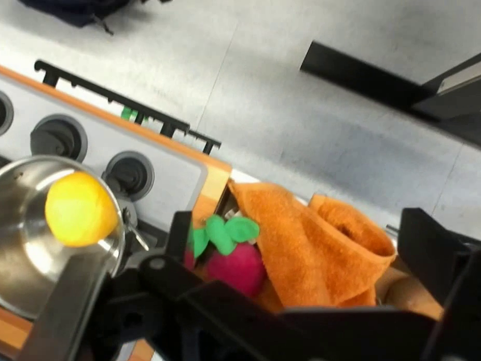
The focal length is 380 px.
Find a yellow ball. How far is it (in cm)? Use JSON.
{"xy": [81, 212], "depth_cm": 29.6}
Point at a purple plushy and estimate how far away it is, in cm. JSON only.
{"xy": [237, 268], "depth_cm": 36.3}
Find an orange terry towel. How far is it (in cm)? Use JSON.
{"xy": [327, 251], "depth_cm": 36.6}
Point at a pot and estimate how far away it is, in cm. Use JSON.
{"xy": [18, 255], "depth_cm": 34.2}
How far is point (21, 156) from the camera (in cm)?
37.8
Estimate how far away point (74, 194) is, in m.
0.30
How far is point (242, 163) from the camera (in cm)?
97.8
